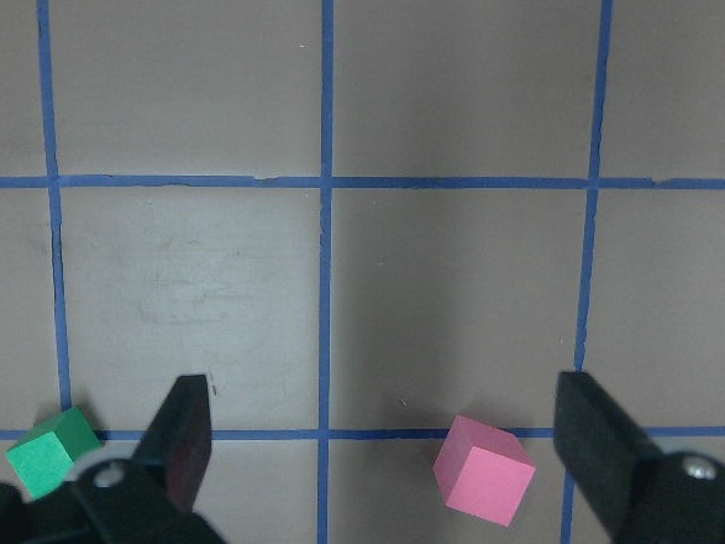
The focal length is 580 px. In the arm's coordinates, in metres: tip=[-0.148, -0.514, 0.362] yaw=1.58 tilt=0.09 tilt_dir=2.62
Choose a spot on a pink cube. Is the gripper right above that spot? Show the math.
Pink cube: at (484, 470)
Where the gripper would land: (342, 238)
Offset right in the picture: about 0.115 m
Offset up in the picture: about -0.193 m
Picture right, in the arm's axes = (cos(yaw), sin(yaw)) = (cos(1.58), sin(1.58)) = (-0.009, 1.000)
Picture up, in the arm's axes = (-sin(yaw), cos(yaw)) = (-1.000, -0.009)
Move = offset right * picture right + offset up * picture up = 0.115 * (-0.009, 1.000) + (-0.193) * (-1.000, -0.009) = (0.192, 0.117) m
New position = tip + move = (-0.148, -0.514) + (0.192, 0.117) = (0.044, -0.397) m
Distance to move = sqrt(0.192^2 + 0.117^2) = 0.225 m
Lined up (within 0.02 m)? 0.225 >= 0.02, so no
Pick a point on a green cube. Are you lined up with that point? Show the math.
Green cube: at (46, 454)
Where the gripper would land: (342, 238)
Offset right in the picture: about -0.256 m
Offset up in the picture: about -0.173 m
Picture right, in the arm's axes = (cos(yaw), sin(yaw)) = (cos(1.58), sin(1.58)) = (-0.009, 1.000)
Picture up, in the arm's axes = (-sin(yaw), cos(yaw)) = (-1.000, -0.009)
Move = offset right * picture right + offset up * picture up = -0.256 * (-0.009, 1.000) + (-0.173) * (-1.000, -0.009) = (0.175, -0.254) m
New position = tip + move = (-0.148, -0.514) + (0.175, -0.254) = (0.027, -0.768) m
Distance to move = sqrt(0.175^2 + (-0.254)^2) = 0.308 m
Lined up (within 0.02 m)? 0.308 >= 0.02, so no
